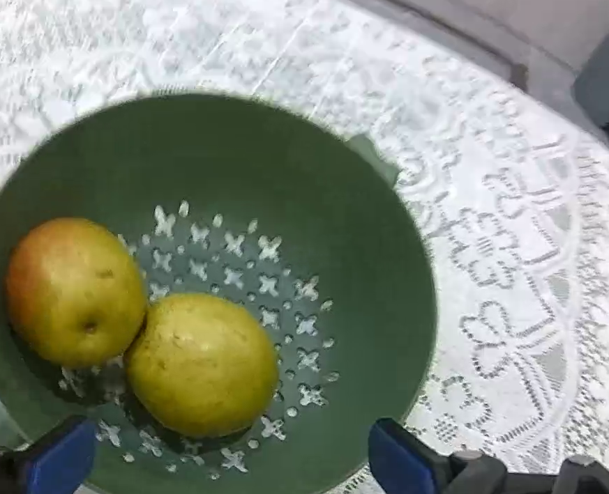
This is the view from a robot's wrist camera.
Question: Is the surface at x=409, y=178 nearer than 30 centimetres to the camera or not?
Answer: no

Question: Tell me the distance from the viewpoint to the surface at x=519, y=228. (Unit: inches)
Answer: Approximately 15.2 inches.

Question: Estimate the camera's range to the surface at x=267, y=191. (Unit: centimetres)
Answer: 28.7 centimetres from the camera.

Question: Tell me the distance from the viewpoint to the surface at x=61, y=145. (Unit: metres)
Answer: Close to 0.222 metres.

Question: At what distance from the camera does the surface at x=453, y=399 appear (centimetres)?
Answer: Roughly 29.1 centimetres.

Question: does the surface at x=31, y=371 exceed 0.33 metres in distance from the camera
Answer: no

